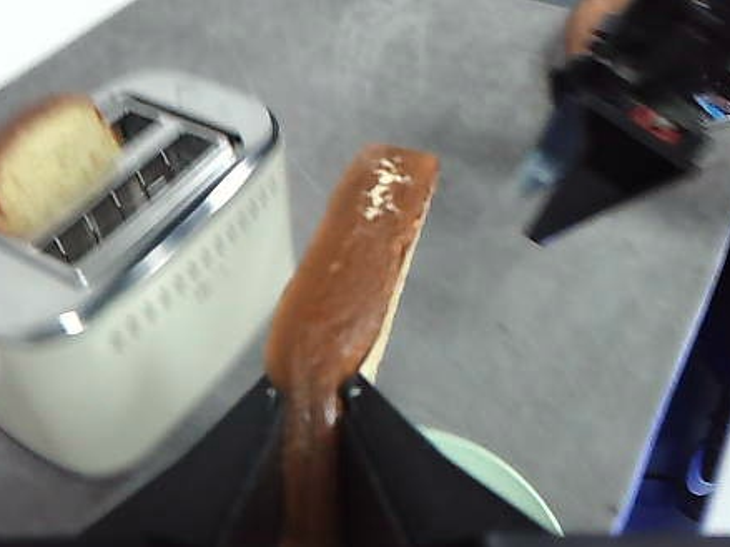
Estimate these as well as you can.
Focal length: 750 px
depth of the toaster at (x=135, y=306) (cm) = 43
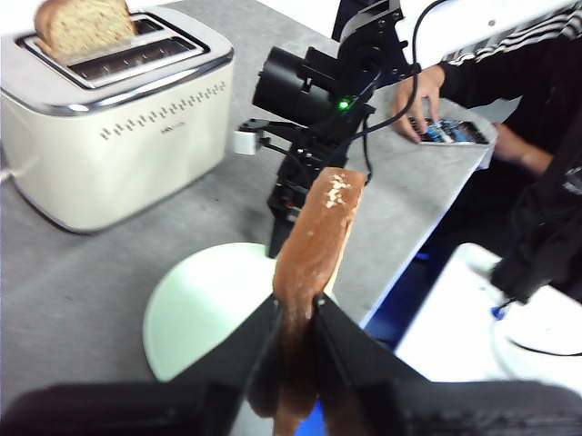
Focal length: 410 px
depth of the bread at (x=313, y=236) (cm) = 12
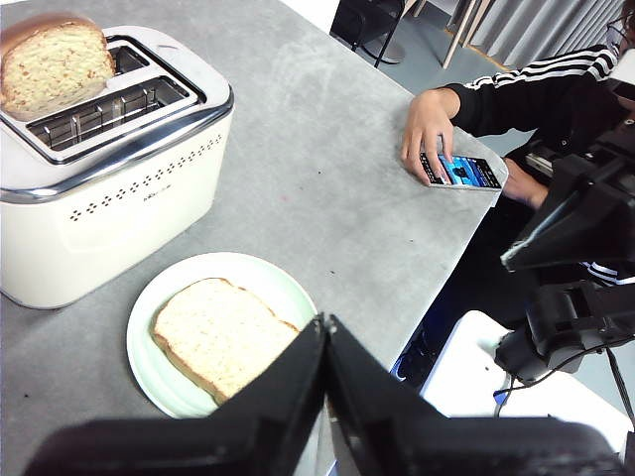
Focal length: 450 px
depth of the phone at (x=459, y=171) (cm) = 82
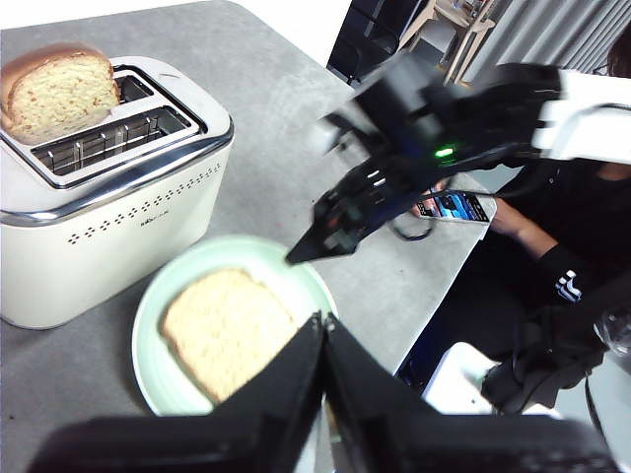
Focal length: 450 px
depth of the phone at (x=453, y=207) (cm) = 84
